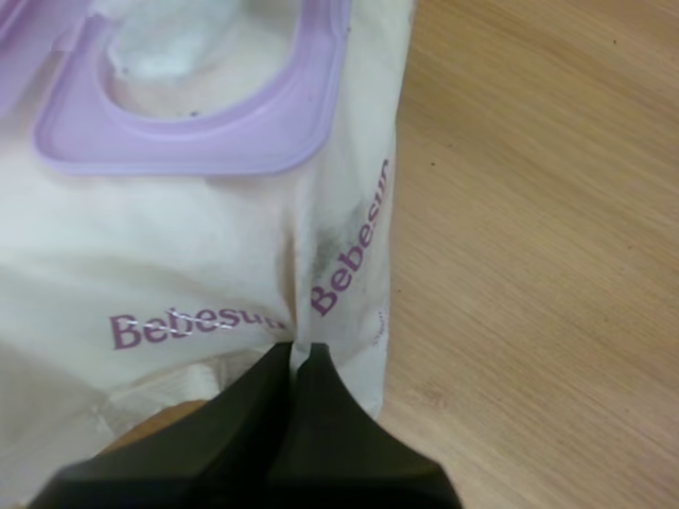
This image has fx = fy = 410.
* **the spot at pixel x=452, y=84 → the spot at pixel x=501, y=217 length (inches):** 3
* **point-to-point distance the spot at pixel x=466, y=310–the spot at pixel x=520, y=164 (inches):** 3
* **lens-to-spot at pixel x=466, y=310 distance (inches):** 7
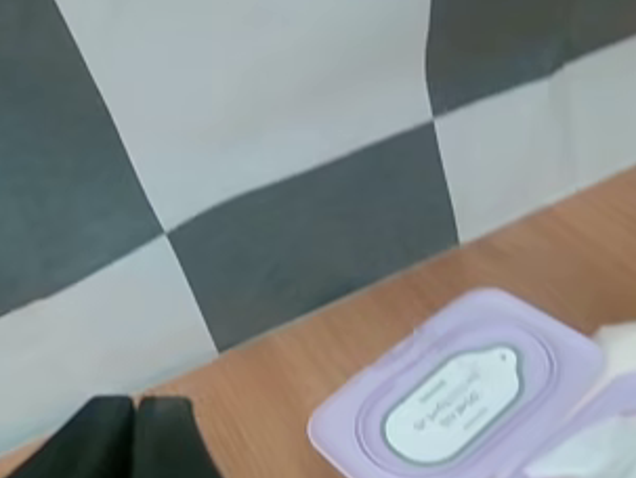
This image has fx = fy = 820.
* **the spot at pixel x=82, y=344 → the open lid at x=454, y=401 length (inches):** 8
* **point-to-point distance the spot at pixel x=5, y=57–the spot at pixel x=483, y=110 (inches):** 10
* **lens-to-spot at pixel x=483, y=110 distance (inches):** 18
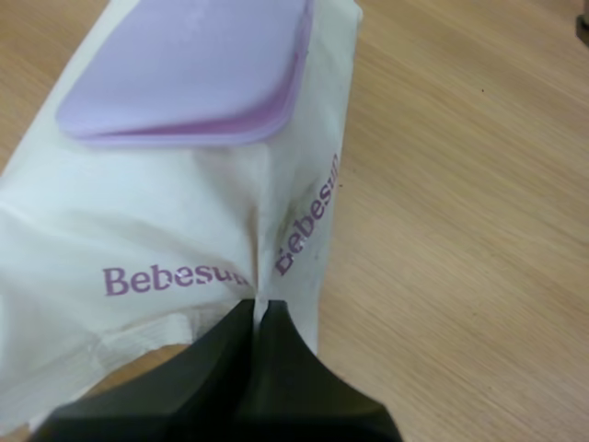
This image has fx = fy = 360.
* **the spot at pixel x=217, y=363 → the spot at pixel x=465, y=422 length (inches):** 6
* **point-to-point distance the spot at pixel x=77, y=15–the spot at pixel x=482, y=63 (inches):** 12
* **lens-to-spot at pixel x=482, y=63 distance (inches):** 12
